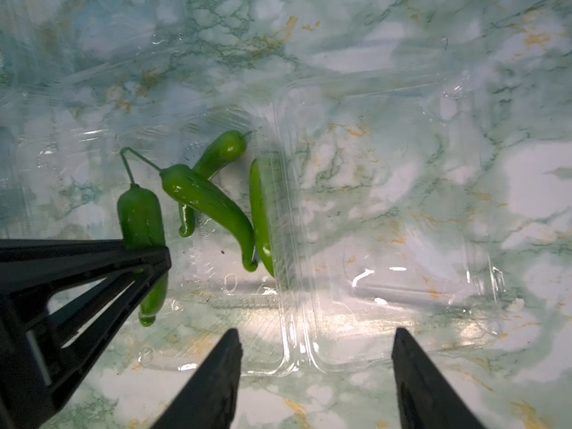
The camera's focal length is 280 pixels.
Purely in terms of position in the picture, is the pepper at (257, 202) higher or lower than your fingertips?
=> higher
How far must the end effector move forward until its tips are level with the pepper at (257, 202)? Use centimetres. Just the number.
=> 11.9
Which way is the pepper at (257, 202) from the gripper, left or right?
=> left
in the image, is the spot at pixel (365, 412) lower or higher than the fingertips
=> lower
